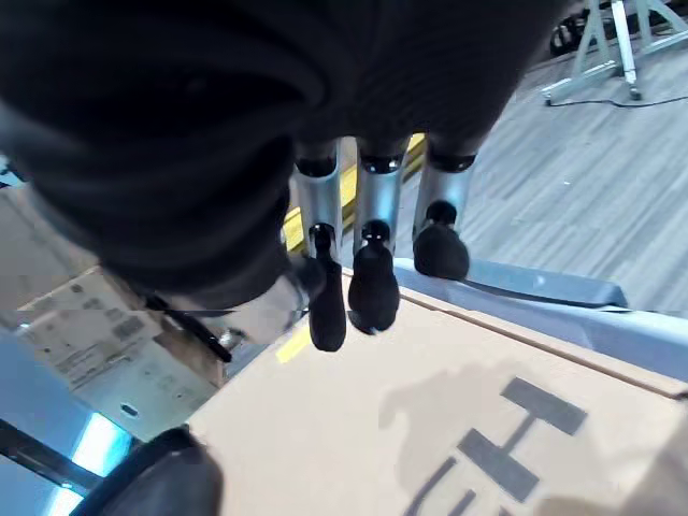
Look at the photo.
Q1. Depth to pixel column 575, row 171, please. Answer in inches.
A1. 42.5

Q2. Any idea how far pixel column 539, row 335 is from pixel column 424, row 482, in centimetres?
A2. 12.5

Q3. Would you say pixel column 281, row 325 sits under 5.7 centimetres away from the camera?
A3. No.

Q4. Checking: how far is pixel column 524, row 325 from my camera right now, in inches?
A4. 10.3

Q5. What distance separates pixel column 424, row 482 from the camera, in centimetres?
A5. 19.9

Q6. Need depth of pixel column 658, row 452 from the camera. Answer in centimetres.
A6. 15.8

